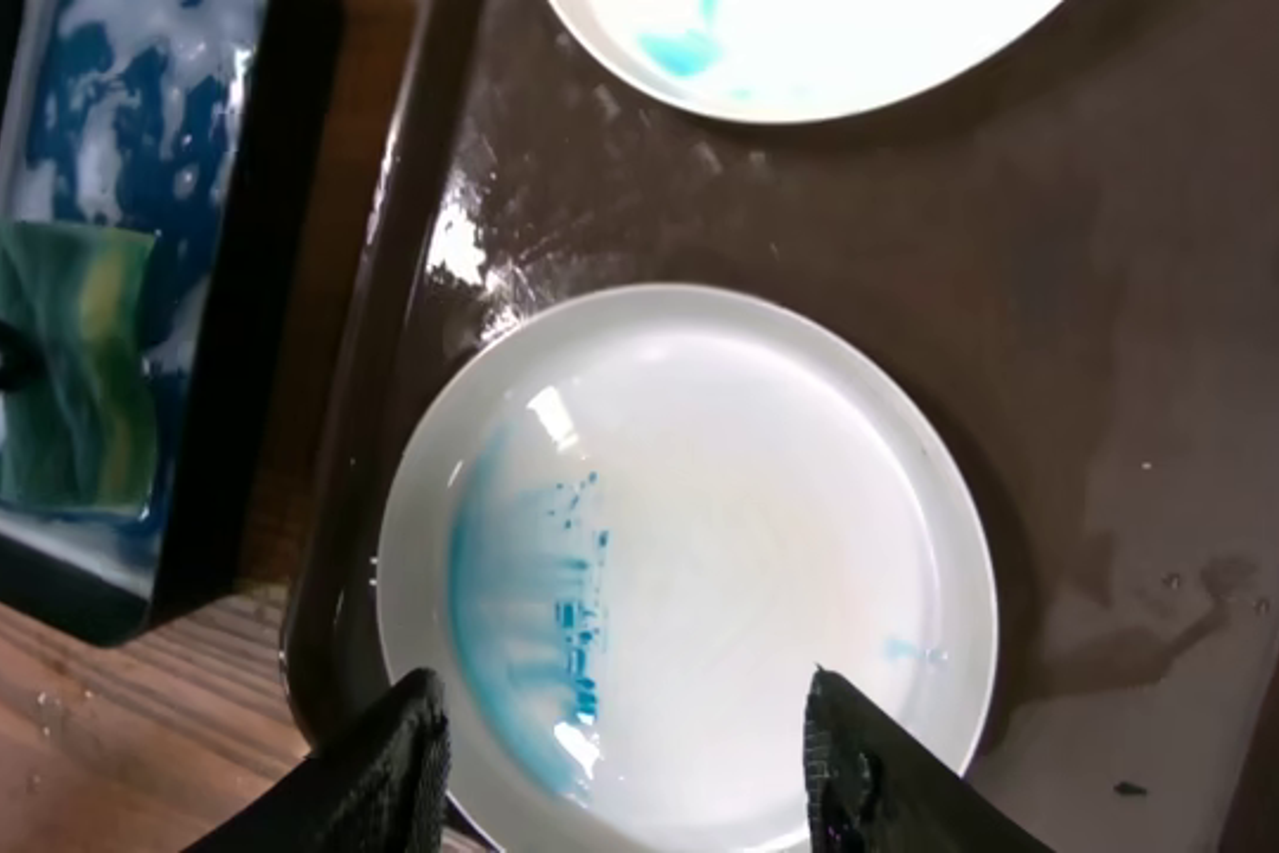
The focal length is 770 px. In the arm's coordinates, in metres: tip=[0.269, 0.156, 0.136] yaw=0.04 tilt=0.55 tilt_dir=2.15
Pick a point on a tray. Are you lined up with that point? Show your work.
Tray: pixel (1157, 356)
Going straight down, the gripper lands at: (770, 559)
Error right in the picture ≈ 0.101 m
Error up in the picture ≈ 0.058 m
Picture right, in the arm's axes = (cos(yaw), sin(yaw)) = (cos(0.04), sin(0.04)) = (0.999, 0.040)
Picture up, in the arm's axes = (-sin(yaw), cos(yaw)) = (-0.040, 0.999)
Move = error right * picture right + error up * picture up = 0.101 * (0.999, 0.040) + 0.058 * (-0.040, 0.999) = (0.099, 0.062) m
Goal = tip + move = (0.269, 0.156) + (0.099, 0.062) = (0.368, 0.218) m
Length of the move = sqrt(0.099^2 + 0.062^2) = 0.117 m
Lined up (within 0.02 m)? 0.117 >= 0.02, so no
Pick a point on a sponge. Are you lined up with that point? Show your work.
Sponge: pixel (76, 356)
Going straight down, the gripper lands at: (770, 559)
Error right in the picture ≈ -0.261 m
Error up in the picture ≈ 0.066 m
Picture right, in the arm's axes = (cos(yaw), sin(yaw)) = (cos(0.04), sin(0.04)) = (0.999, 0.040)
Picture up, in the arm's axes = (-sin(yaw), cos(yaw)) = (-0.040, 0.999)
Move = error right * picture right + error up * picture up = -0.261 * (0.999, 0.040) + 0.066 * (-0.040, 0.999) = (-0.263, 0.055) m
Goal = tip + move = (0.269, 0.156) + (-0.263, 0.055) = (0.006, 0.211) m
Length of the move = sqrt((-0.263)^2 + 0.055^2) = 0.269 m
Lined up (within 0.02 m)? 0.269 >= 0.02, so no
